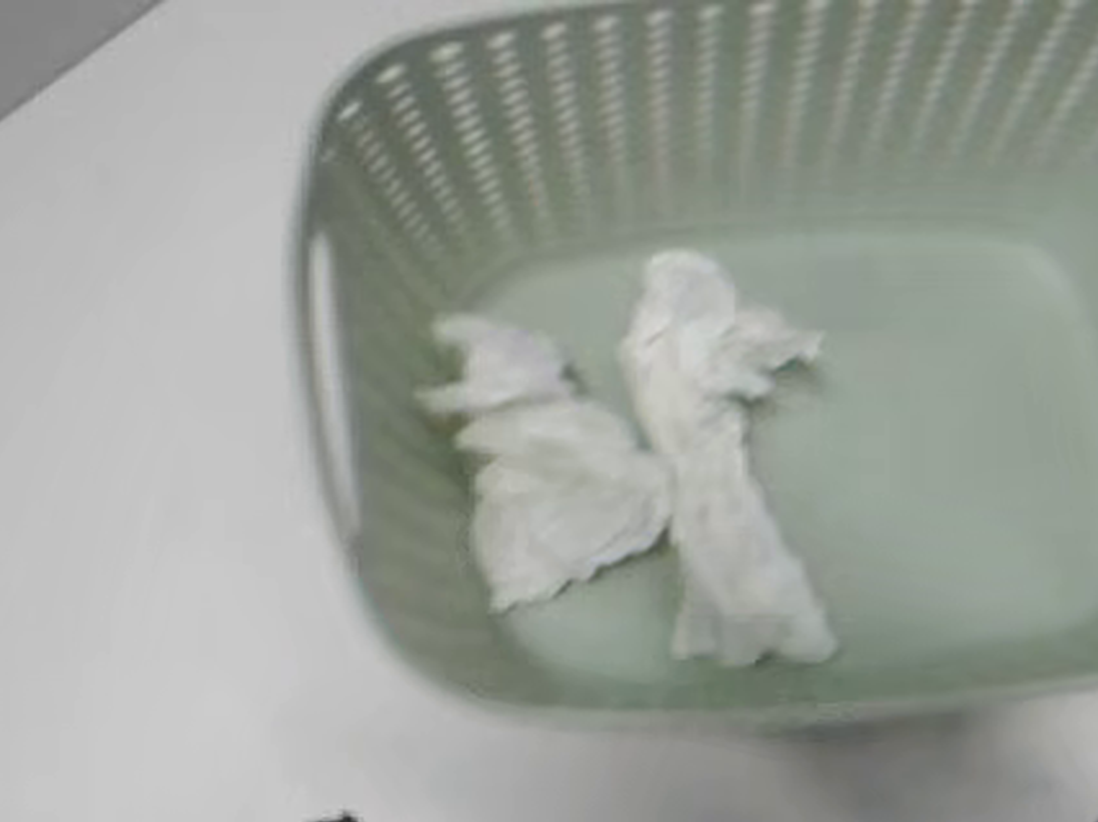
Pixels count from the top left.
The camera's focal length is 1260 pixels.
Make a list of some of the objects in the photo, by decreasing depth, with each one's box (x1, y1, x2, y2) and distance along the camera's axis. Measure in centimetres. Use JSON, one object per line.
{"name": "white crumpled tissue", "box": [619, 250, 838, 667], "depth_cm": 35.1}
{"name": "white crumpled tissue", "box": [418, 317, 670, 611], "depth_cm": 33.7}

